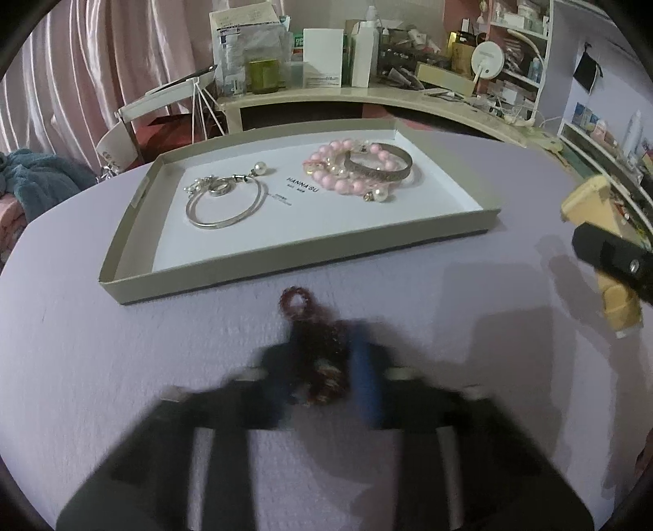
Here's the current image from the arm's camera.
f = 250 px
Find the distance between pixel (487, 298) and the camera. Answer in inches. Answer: ~5.5 inches
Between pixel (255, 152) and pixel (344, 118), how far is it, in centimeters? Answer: ~47.8 centimeters
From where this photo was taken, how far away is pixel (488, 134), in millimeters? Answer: ~473 millimeters
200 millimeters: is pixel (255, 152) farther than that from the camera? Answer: Yes
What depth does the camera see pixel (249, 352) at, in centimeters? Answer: ~12.1 centimeters
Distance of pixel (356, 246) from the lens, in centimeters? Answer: ~14.9 centimeters
